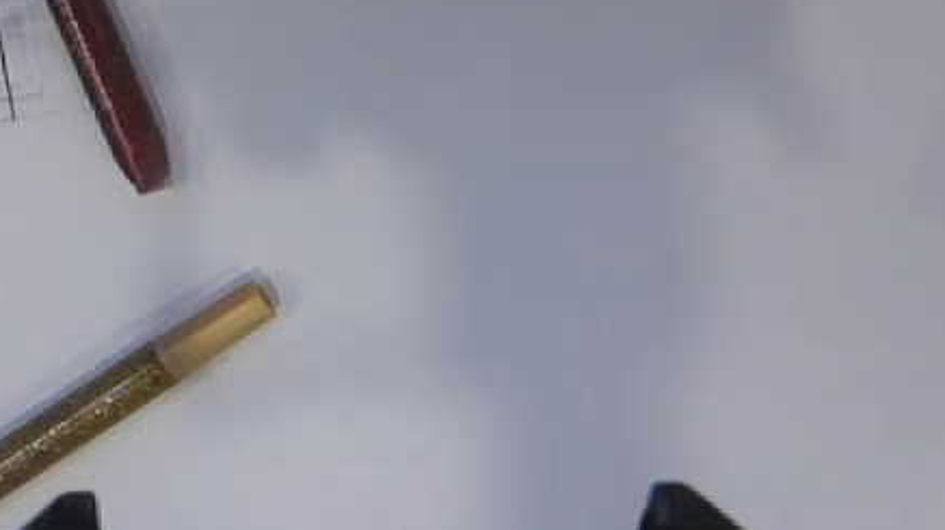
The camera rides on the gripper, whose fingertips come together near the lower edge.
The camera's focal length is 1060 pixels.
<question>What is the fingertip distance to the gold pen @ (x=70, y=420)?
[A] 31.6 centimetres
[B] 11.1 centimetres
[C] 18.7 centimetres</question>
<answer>C</answer>
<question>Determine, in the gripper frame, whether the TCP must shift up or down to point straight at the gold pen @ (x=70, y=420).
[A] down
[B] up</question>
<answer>A</answer>
